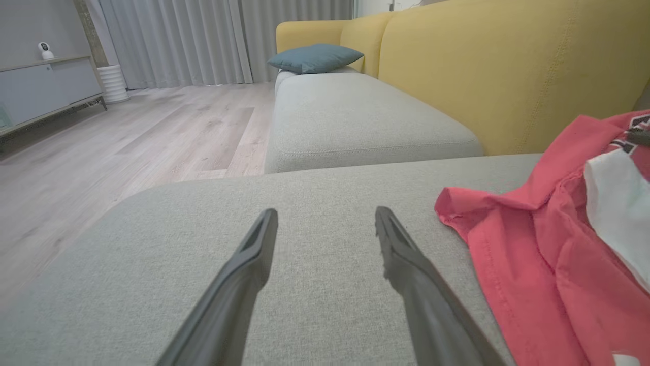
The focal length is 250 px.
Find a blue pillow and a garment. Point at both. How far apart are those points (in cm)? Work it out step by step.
Blue pillow: at (315, 57), depth ≈ 150.6 cm
Garment: at (548, 264), depth ≈ 20.7 cm
Difference in the image plane ≈ 92.8 cm
Depth difference = 150.6 - 20.7 = 129.9 cm
Straight-line distance = sqrt(difference in the image plane^2 + depth difference^2) = sqrt(92.8^2 + 129.9^2) = 159.6 cm
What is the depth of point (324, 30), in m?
2.42
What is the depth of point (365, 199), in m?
0.32
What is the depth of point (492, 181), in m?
0.35
